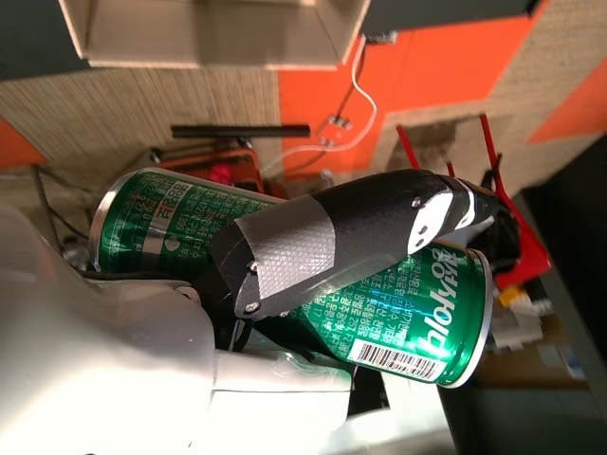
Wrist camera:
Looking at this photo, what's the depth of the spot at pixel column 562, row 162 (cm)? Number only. 251
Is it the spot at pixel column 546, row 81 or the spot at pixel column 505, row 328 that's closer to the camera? spot at pixel column 546, row 81
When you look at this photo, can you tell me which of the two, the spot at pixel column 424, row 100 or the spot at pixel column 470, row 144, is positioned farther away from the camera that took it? spot at pixel column 470, row 144
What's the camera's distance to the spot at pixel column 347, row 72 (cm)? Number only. 136
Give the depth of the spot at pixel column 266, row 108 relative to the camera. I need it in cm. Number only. 142
